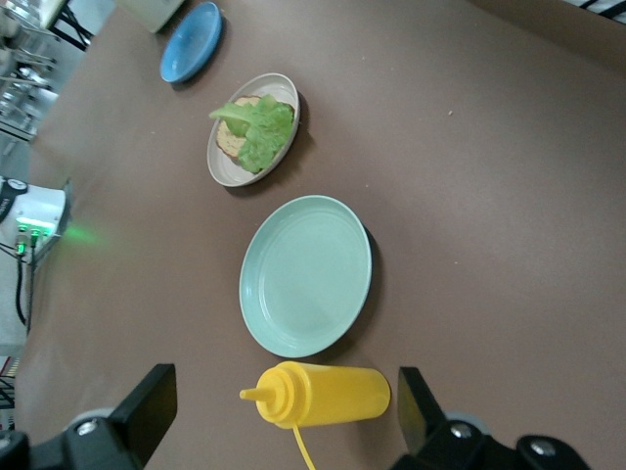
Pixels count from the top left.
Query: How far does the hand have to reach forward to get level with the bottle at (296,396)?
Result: 10.0 centimeters
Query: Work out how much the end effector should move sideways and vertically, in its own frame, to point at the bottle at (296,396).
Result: Left by 0.2 centimeters, down by 6.6 centimeters
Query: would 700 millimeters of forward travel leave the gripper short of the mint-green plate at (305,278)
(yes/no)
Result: No
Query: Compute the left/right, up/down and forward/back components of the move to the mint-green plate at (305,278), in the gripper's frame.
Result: Right by 0.1 centimeters, down by 2.8 centimeters, forward by 30.8 centimeters
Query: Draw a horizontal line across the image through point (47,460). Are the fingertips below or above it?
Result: Above
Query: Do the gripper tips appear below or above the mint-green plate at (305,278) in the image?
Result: Below
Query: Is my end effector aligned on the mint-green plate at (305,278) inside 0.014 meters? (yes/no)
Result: No
